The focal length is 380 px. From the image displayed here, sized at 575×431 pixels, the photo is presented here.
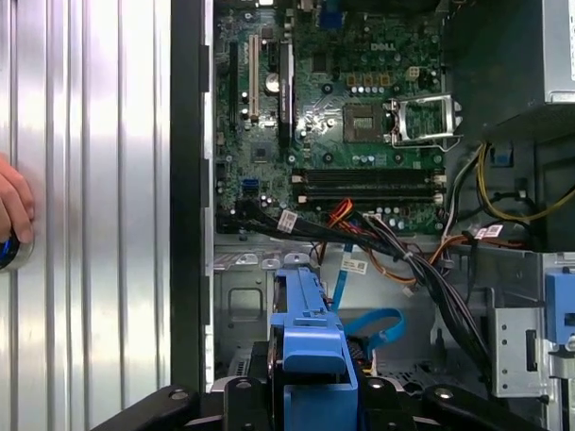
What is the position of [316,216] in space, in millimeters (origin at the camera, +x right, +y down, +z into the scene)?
(30, 1, 395)

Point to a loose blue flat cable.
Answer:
[396, 327]

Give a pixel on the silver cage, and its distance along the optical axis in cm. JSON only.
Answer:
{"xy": [517, 348], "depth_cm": 25.8}

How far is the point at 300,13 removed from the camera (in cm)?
40.0

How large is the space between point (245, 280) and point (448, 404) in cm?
31.8

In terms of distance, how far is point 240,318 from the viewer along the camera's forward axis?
0.408 meters

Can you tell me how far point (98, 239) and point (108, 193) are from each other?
0.051 metres

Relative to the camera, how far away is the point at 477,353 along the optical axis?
0.947 ft

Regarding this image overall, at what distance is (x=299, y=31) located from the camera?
0.407m

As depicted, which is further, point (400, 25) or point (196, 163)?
point (400, 25)

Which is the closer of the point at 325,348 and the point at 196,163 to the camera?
the point at 325,348

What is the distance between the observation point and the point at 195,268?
0.780 ft

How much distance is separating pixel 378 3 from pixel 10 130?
41.3 centimetres

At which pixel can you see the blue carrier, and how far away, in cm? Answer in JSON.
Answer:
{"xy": [312, 347], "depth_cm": 11.3}

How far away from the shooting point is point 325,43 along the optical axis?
0.407 metres

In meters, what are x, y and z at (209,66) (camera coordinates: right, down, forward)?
(-0.052, -0.099, 0.246)

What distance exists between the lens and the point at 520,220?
0.364m

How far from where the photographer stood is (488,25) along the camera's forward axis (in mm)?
336

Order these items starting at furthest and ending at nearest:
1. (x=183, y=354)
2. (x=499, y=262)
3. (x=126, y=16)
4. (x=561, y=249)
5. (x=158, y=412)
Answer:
(x=126, y=16), (x=561, y=249), (x=499, y=262), (x=183, y=354), (x=158, y=412)

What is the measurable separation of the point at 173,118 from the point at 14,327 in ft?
1.106
